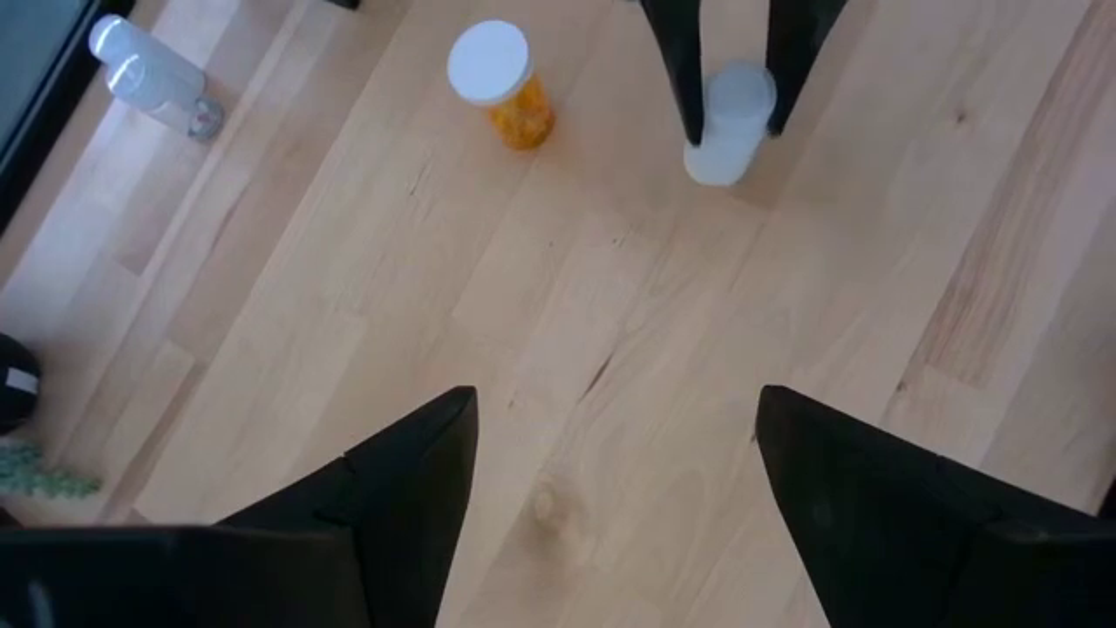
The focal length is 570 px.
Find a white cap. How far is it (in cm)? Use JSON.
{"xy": [490, 68], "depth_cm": 29.2}
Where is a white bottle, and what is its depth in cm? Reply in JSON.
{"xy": [157, 81], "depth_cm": 37.5}
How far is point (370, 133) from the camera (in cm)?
38.3
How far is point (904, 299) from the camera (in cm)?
28.7
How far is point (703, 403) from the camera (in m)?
0.302
